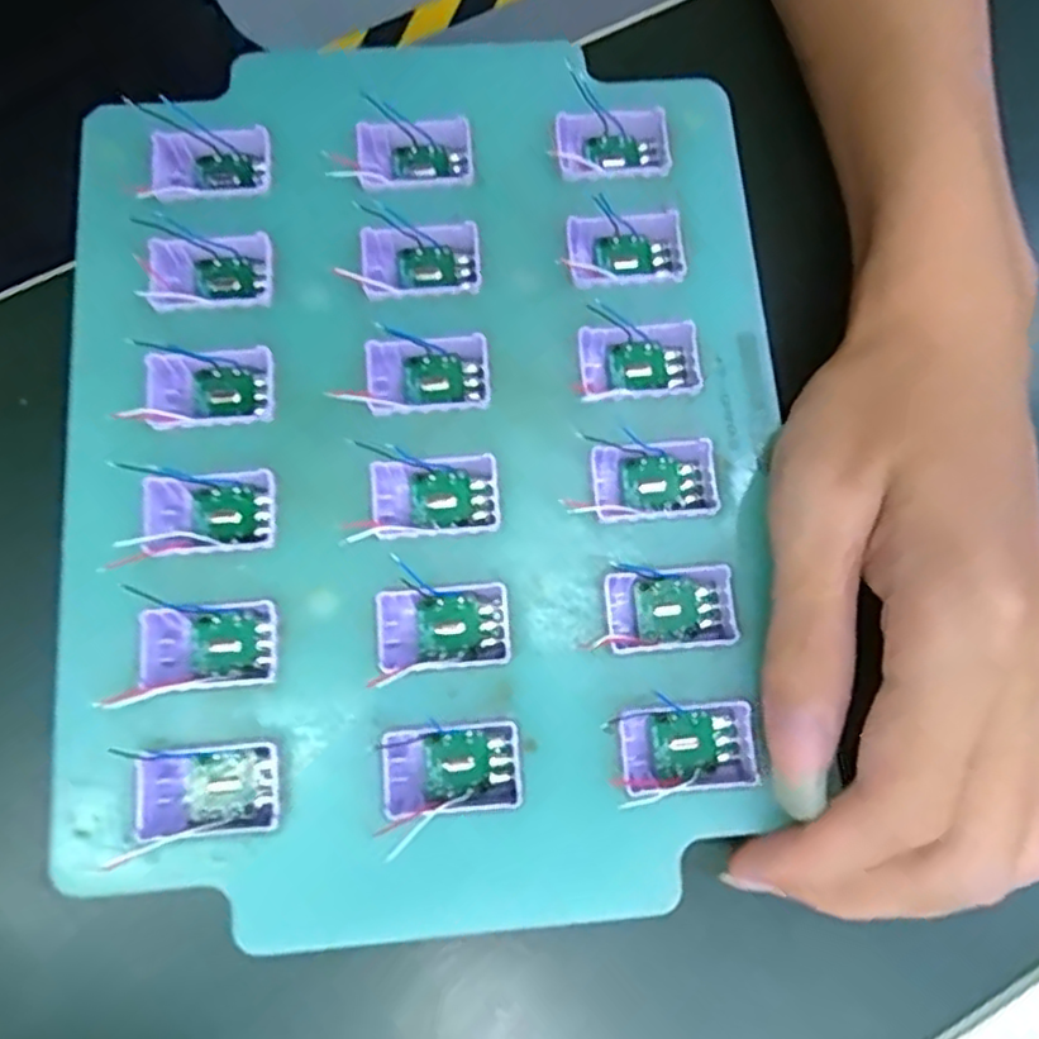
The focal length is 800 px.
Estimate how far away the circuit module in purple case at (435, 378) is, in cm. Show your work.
Opposite edges: (366, 378), (489, 370)
Actual size ≈ 3.2 cm
Size in the image = √((489 − 366)² + (378 − 370)²) = 123 px
Distance = focal length × actual size ÷ size in the image = 800 × 3.2 ÷ 123 = 20.8 cm
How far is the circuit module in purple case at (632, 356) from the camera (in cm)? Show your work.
Opposite edges: (578, 364), (698, 355)
Actual size ≈ 3.2 cm
Size in the image = √((698 − 578)² + (364 − 355)²) = 120 px
Distance = focal length × actual size ÷ size in the image = 800 × 3.2 ÷ 120 = 21.3 cm
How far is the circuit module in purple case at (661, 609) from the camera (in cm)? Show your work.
Opposite edges: (604, 612), (734, 606)
Actual size ≈ 3.2 cm
Size in the image = √((734 − 604)² + (612 − 606)²) = 130 px
Distance = focal length × actual size ÷ size in the image = 800 × 3.2 ÷ 130 = 19.7 cm
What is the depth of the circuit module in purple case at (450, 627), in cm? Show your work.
Opposite edges: (376, 633), (510, 633)
Actual size ≈ 3.3 cm
Size in the image = 510 − 376 = 134 px
Distance = focal length × actual size ÷ size in the image = 800 × 3.3 ÷ 134 = 19.7 cm
